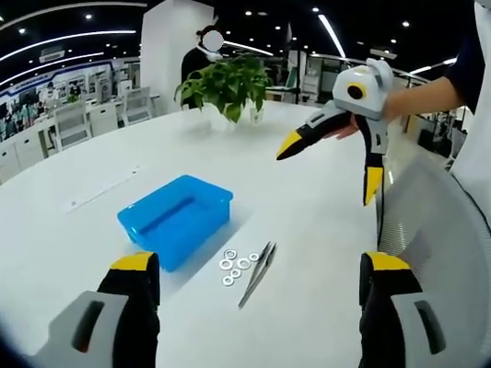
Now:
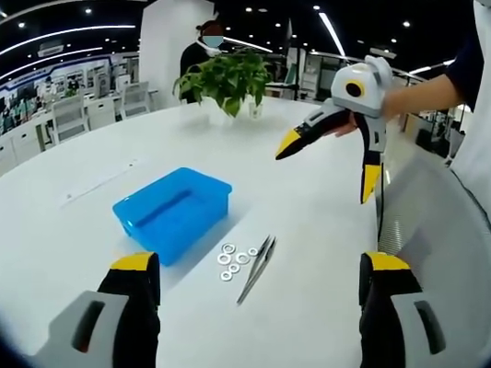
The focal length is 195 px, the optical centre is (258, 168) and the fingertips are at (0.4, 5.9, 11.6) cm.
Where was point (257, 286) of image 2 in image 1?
[258, 290]
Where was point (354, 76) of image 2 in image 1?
[355, 79]
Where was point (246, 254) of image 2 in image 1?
[247, 259]
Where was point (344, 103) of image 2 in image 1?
[345, 105]
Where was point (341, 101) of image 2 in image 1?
[342, 104]
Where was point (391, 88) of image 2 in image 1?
[392, 90]
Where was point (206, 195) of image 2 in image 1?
[209, 202]
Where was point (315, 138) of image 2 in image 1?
[316, 139]
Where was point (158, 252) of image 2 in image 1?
[158, 253]
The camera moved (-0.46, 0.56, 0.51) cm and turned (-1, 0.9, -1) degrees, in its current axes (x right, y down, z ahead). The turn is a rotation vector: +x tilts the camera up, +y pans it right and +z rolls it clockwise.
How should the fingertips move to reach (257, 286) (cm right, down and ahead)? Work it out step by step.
In image 1: (258, 290)
Lens distortion: too large to triangulate
Depth by eye ≈ 20.8 cm
Right of the camera ≈ -0.1 cm
Down from the camera ≈ 14.6 cm
Offset = (right, down, depth) - fingertips = (-0.1, 14.6, 20.8) - (0.4, 5.9, 11.6) = (-0.5, 8.7, 9.2) cm
If I closed now, would that point be between the fingertips? no
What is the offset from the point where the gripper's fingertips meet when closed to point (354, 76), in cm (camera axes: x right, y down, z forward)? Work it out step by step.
In image 1: (355, 79)
Lens distortion: too large to triangulate
Depth by eye ≈ 20.8 cm
Right of the camera ≈ 12.3 cm
Down from the camera ≈ -11.7 cm
Offset = (right, down, depth) - fingertips = (12.3, -11.7, 20.8) - (0.4, 5.9, 11.6) = (11.9, -17.6, 9.2) cm
If I closed now, would that point be between the fingertips? no
